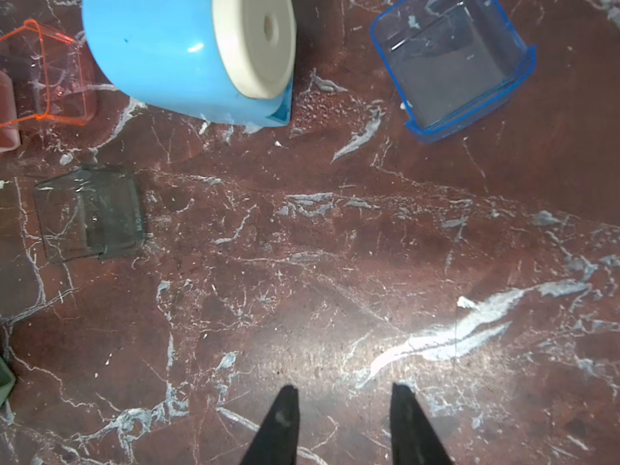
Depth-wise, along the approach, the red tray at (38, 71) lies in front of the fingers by 7.8 inches.
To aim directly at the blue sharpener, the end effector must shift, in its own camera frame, up.
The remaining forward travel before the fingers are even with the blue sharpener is 2.6 inches.
